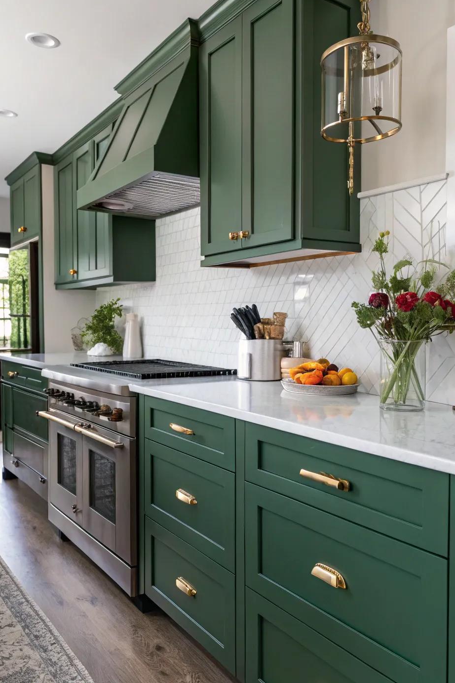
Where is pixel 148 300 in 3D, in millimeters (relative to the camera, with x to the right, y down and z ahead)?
(-569, -294, 4034)

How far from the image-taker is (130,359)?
3.87 meters

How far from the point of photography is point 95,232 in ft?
13.3

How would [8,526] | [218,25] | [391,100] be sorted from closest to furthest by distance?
[391,100] < [218,25] < [8,526]

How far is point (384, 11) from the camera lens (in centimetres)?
212

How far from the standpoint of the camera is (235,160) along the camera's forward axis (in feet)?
7.94

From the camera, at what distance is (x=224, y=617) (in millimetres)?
1839

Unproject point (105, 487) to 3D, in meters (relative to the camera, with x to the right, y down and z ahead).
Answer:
(-0.57, 0.68, 2.62)

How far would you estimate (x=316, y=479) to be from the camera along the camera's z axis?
142 centimetres

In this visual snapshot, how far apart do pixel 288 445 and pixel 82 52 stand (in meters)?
2.51

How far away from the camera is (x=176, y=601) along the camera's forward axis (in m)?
2.14

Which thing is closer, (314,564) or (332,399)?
(314,564)

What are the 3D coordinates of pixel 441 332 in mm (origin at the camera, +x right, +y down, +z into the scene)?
(715, -30, 1853)

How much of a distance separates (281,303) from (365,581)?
156 centimetres

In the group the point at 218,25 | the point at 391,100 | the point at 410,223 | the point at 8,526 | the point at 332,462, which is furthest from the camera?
the point at 8,526

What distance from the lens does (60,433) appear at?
3.18m

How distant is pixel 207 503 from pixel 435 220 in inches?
49.2

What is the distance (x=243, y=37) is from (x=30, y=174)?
3209mm

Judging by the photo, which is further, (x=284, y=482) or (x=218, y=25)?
(x=218, y=25)

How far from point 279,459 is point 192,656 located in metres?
0.99

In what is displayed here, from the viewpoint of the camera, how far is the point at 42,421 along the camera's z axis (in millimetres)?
3646

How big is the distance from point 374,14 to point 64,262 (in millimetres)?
3195

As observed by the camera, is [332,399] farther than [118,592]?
No
